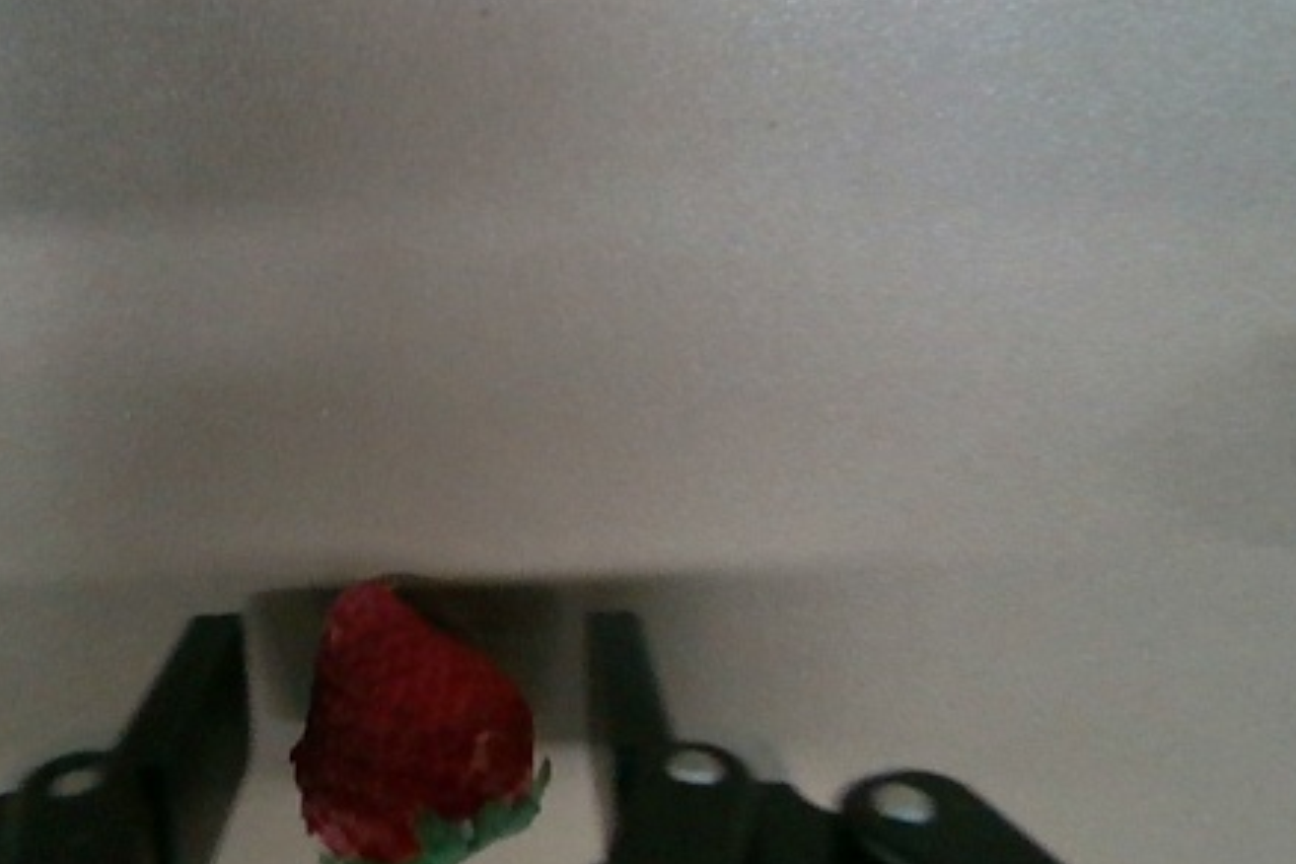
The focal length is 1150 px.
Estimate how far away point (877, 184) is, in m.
0.140
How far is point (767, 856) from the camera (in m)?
0.105
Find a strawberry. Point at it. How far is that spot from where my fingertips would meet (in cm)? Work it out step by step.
Where the fingertips would meet: at (417, 682), depth ≈ 16.4 cm
Strawberry: at (409, 761), depth ≈ 13.4 cm
Forward = object depth - fingertip depth = 13.4 - 16.4 = -3.0 cm
Right of the fingertips ≈ 0.1 cm
Down from the fingertips ≈ -0.1 cm
Total distance = √(forward² + right² + down²) = √((-3.0)² + 0.1² + (-0.1)²) = 3.0 cm
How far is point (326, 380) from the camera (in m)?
0.148
